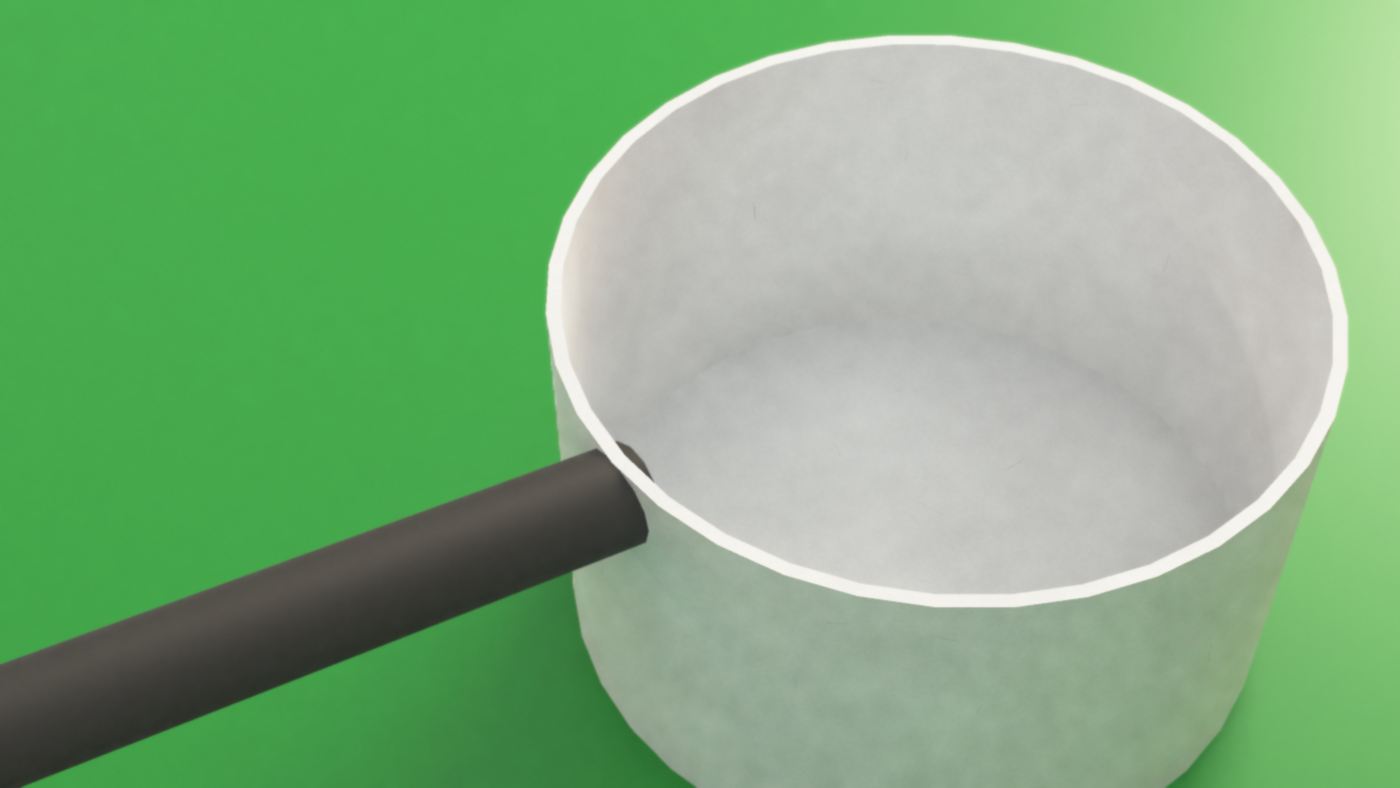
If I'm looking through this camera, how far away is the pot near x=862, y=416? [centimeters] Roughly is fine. 62 cm
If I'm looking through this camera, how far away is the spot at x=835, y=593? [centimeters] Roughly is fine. 47 cm
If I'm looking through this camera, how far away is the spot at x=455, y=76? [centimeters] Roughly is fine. 71 cm
